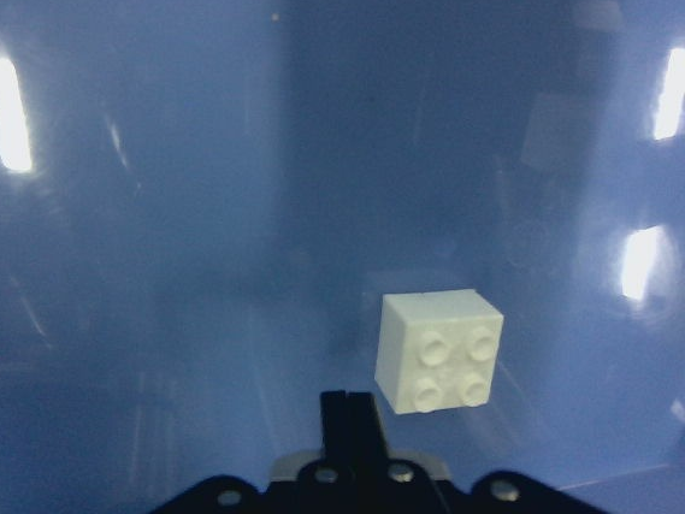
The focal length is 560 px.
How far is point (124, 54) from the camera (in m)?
0.142
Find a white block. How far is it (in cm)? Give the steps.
Position in the image: (440, 338)
Edges: (378, 355), (498, 347)
Size in the image = √((498 − 378)² + (355 − 347)²) = 120 px
True size ≈ 3.7 cm
Distance = focal length × true size / size in the image = 560 × 3.7 / 120 = 17.3 cm
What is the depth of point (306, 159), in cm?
16.1
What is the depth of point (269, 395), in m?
0.183
